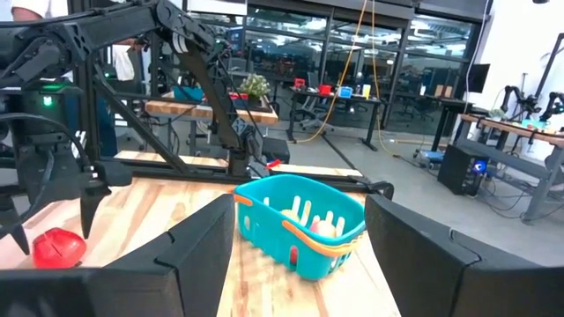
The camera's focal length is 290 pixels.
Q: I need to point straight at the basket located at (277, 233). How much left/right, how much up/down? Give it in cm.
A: Shift 2.0 cm left and 21.6 cm down.
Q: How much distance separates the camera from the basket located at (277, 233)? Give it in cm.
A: It's roughly 45.2 cm from the lens.
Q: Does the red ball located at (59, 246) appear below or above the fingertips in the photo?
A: In the photo, the red ball located at (59, 246) is below the fingertips.
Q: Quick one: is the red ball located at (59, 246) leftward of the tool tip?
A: Yep
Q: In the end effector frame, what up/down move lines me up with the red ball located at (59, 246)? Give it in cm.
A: About 18.9 cm down.
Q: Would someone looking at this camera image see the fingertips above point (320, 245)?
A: Yep.
